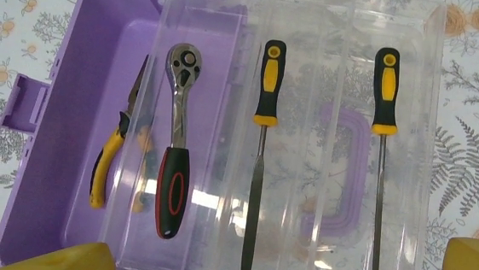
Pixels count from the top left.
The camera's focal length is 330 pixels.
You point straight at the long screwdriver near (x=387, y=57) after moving 0.08 m to the right and 0.02 m up.
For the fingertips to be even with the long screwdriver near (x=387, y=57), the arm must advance 0.16 m.
